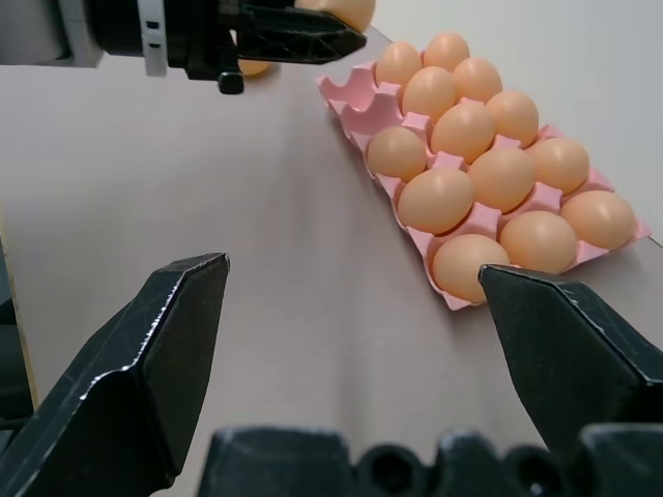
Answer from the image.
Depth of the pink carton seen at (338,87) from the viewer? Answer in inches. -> about 13.4 inches
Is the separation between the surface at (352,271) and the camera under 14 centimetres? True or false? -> false
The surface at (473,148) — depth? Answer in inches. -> about 10.8 inches
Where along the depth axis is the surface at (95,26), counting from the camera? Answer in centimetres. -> about 18.5 centimetres
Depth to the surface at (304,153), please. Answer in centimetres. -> about 33.8 centimetres
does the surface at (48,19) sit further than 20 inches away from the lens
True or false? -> false
